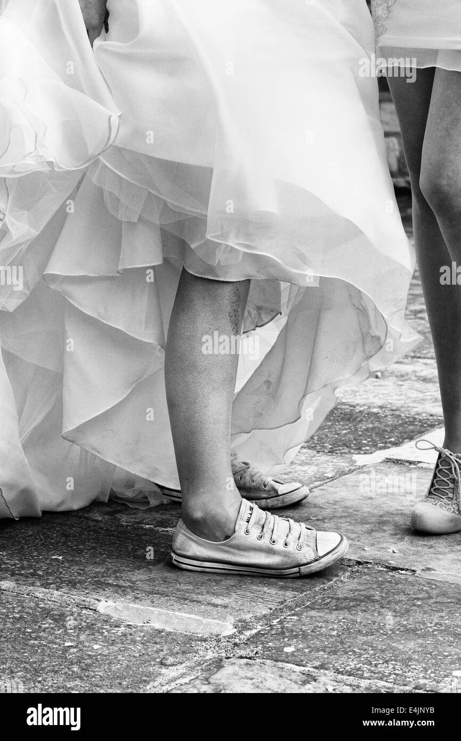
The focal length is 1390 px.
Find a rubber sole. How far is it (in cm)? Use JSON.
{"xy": [261, 569], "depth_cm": 203.8}
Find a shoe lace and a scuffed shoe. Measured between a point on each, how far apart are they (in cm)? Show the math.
Shoe lace: at (275, 528), depth ≈ 205.6 cm
Scuffed shoe: at (260, 547), depth ≈ 203.4 cm
Offset across the image ≈ 3.5 cm
Depth offset = 205.6 - 203.4 = 2.2 cm
Straight-line distance = √(offset across the image² + depth offset²) = √(3.5² + 2.2²) = 4.1 cm
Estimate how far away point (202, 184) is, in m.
1.960
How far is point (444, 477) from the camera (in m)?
2.287
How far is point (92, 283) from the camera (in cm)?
209.1
